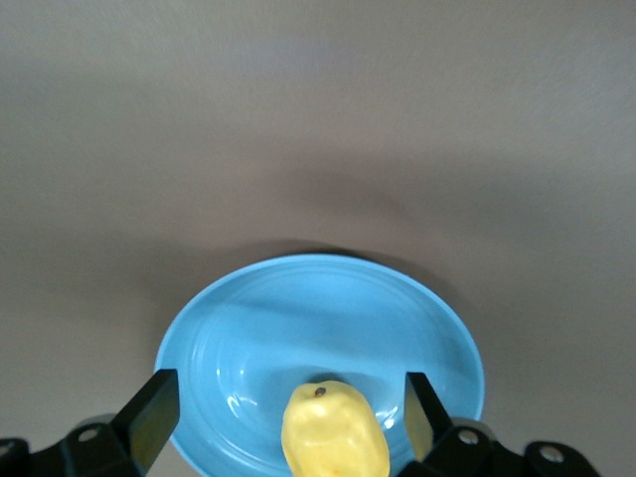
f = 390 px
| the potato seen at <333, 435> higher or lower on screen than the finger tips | lower |
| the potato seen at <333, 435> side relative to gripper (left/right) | right |
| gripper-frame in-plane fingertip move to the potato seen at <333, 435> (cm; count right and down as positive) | 1.8, 5.2 |
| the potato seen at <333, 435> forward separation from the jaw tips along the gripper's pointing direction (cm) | 4.0 |
